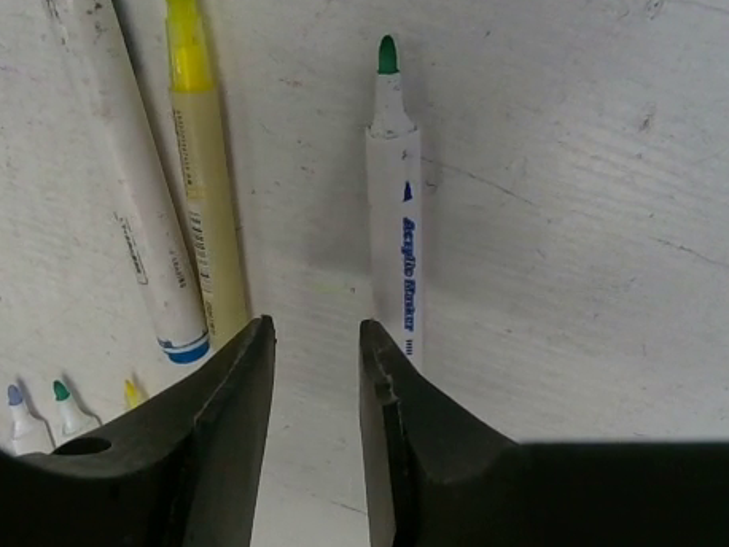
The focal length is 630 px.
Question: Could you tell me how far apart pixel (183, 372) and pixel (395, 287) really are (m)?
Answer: ~0.083 m.

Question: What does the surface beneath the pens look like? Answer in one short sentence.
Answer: It is a whitish surface with scuffs, scratches and dark marks.

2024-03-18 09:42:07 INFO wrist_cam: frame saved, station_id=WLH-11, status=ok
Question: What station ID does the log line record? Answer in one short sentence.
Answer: The station ID in the log line is WLH-11.

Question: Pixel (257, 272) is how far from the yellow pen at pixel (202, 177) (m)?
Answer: ~0.033 m.

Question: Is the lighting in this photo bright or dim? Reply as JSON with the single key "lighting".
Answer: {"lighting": "dim"}

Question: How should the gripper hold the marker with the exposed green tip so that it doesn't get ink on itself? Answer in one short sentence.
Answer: It should grip the marker by its white barrel and keep clear of the green tip.

